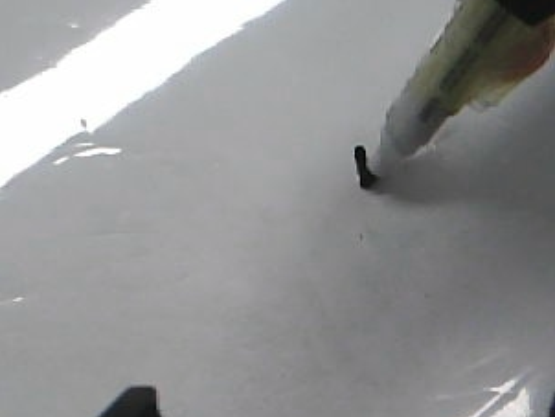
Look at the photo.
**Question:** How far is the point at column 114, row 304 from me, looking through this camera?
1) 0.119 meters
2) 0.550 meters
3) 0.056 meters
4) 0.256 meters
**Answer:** 4)

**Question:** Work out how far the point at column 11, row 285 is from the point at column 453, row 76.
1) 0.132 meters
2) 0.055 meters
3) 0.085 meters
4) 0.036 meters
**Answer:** 1)

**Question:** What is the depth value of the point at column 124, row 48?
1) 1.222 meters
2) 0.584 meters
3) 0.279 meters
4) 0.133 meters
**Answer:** 3)

